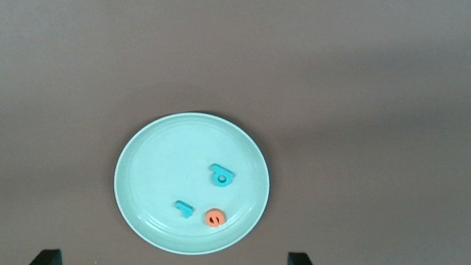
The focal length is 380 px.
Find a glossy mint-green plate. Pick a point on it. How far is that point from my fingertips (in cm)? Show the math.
Where the fingertips would meet: at (178, 260), depth ≈ 16.4 cm
Glossy mint-green plate: at (165, 164), depth ≈ 50.1 cm
Forward = object depth - fingertip depth = 50.1 - 16.4 = 33.7 cm
Right of the fingertips ≈ -3.9 cm
Down from the fingertips ≈ -0.4 cm
Total distance = √(forward² + right² + down²) = √(33.7² + (-3.9)² + (-0.4)²) = 33.9 cm
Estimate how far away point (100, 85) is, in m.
0.478
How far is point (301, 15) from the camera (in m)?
0.452
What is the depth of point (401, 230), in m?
0.529
